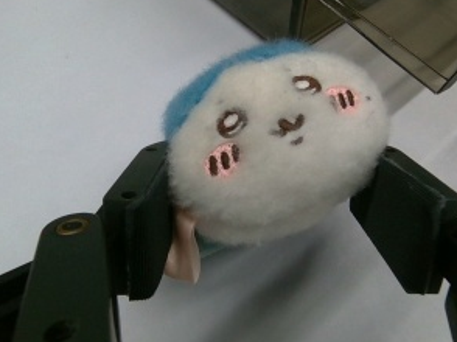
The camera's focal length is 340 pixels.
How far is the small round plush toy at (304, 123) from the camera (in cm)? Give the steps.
Actual size ≈ 6.0 cm
Endpoints: (172, 188), (377, 89)
Size in pixels = √((377 − 172)² + (188 − 89)²) = 228 px
Depth = focal length × actual size / size in pixels = 340 × 6.0 / 228 = 8.9 cm
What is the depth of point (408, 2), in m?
0.11
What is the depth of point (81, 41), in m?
0.17
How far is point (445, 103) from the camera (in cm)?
15.1
